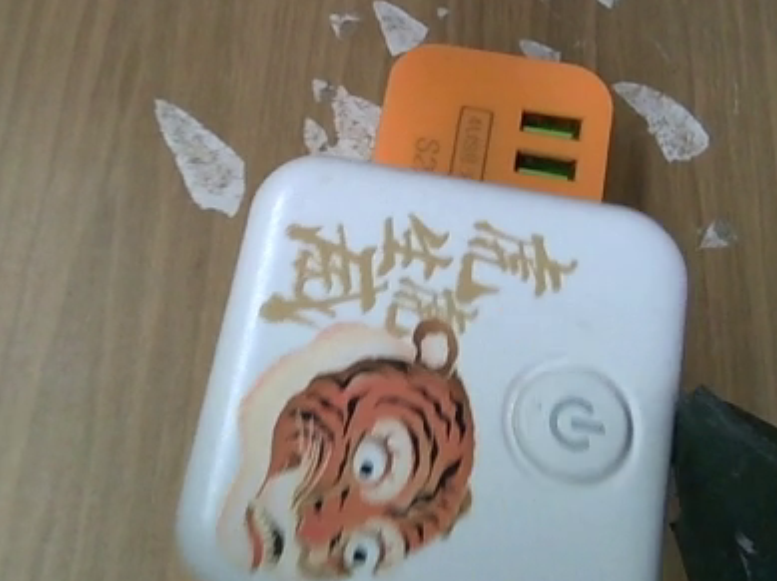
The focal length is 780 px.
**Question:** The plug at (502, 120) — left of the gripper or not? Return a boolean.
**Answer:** False

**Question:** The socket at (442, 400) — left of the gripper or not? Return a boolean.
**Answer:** False

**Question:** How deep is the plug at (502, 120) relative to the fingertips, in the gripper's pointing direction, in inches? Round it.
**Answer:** ~3 in.

